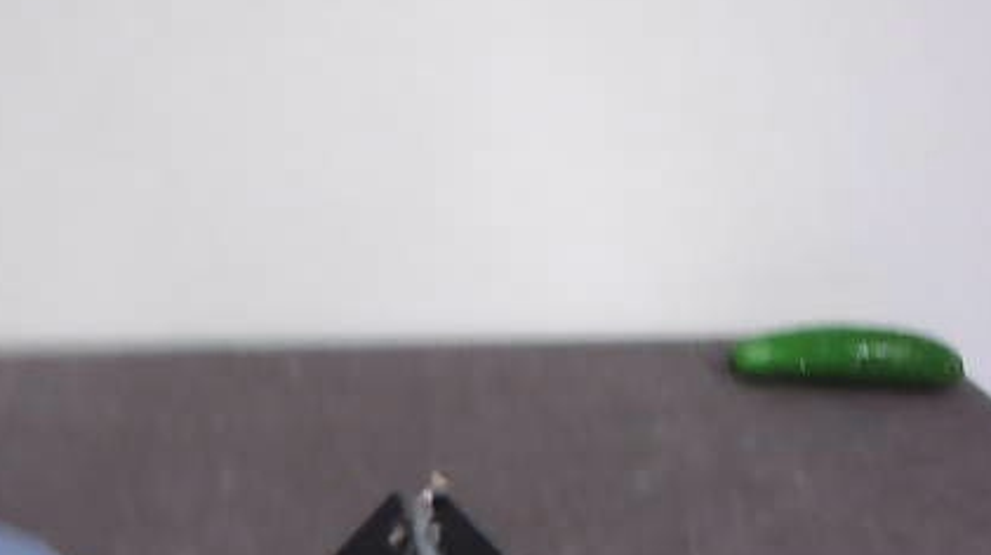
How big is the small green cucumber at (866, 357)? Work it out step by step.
True size ≈ 16.4 cm
Endpoints: (731, 350), (961, 362)
Apparent size = √((961 - 731)² + (362 - 350)²) = 230 px
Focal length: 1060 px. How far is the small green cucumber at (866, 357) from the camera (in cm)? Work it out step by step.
Depth = focal length × true size / apparent size = 1060 × 16.4 / 230 = 75.6 cm
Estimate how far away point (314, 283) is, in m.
0.810
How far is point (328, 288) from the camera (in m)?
0.813
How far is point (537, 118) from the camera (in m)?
0.775
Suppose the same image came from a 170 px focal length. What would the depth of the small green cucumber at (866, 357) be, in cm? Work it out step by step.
Depth = focal length × true size / apparent size = 170 × 16.4 / 230 = 12.1 cm
